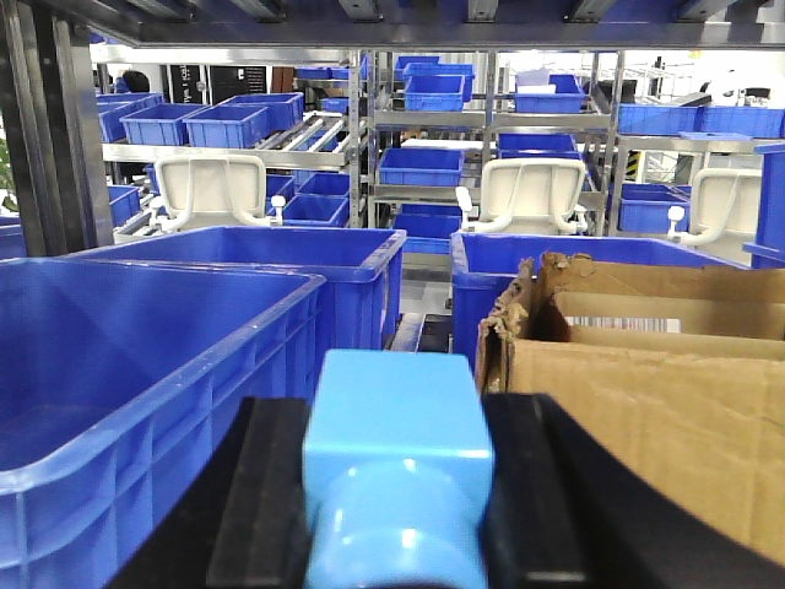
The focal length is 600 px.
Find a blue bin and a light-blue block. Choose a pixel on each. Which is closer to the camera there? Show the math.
Blue bin: at (129, 377), depth ≈ 63.7 cm
Light-blue block: at (399, 450), depth ≈ 9.2 cm
Depths: 9.2 < 63.7
Closer: light-blue block
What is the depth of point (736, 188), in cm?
201.6
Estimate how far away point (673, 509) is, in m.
0.080
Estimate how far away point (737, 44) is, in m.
0.830
